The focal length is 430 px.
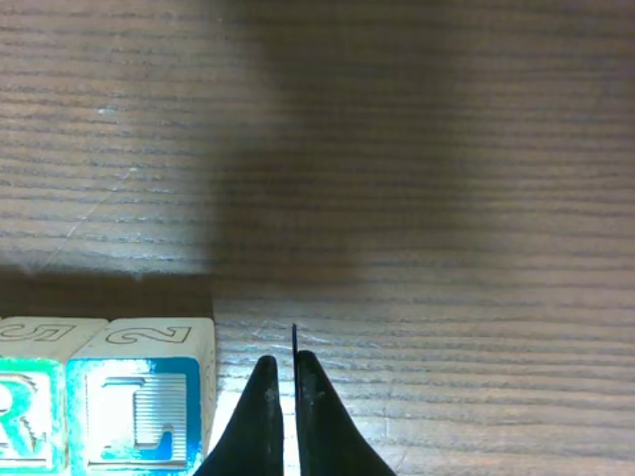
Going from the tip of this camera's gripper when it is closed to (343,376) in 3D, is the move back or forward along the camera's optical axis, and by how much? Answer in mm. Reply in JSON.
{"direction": "forward", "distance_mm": 35}

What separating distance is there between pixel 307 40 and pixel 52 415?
0.374 ft

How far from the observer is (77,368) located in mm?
91

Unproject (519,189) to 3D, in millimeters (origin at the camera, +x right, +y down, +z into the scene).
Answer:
(58, -14, 130)

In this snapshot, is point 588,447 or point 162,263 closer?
point 162,263

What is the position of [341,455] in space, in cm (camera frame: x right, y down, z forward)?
(0.3, 3.0, 5.9)

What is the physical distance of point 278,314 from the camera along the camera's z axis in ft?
0.410

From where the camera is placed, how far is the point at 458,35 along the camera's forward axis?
0.123 meters

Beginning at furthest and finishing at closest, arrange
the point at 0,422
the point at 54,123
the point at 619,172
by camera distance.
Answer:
1. the point at 619,172
2. the point at 54,123
3. the point at 0,422

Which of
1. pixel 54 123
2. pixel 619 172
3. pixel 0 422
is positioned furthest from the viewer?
pixel 619 172

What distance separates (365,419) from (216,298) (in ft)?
0.191

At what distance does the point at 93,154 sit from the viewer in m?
0.114

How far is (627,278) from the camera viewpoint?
5.38 inches

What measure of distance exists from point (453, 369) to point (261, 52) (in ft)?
0.354

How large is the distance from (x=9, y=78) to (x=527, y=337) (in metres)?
0.167

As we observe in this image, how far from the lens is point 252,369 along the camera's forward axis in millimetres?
126

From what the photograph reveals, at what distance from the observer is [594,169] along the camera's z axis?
0.132 metres

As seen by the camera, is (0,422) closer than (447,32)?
Yes

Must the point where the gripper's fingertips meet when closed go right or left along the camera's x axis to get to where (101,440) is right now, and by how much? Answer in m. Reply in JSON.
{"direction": "left", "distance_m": 0.039}

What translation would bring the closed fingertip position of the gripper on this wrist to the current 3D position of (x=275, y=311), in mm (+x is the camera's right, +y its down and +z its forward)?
(-3, -13, 30)

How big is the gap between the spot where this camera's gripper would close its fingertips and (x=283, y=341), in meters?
0.032

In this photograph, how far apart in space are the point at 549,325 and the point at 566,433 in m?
0.035

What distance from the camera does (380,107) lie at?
123 millimetres

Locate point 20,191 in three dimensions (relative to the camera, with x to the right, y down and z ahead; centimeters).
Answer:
(-8.4, -1.3, 11.3)

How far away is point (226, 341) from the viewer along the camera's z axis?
4.88 inches

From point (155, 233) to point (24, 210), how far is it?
0.123ft
